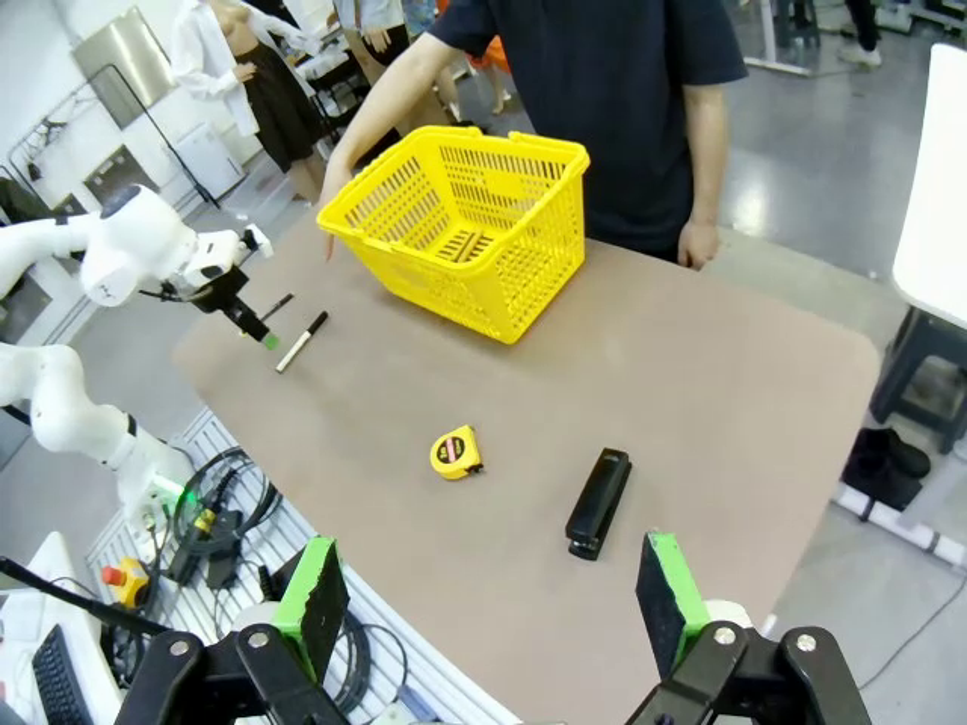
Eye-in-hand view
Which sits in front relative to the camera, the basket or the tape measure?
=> tape measure
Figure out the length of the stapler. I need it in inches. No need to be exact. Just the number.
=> 5
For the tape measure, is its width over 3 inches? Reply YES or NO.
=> NO.
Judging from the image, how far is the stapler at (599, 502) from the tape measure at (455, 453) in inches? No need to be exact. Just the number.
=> 8
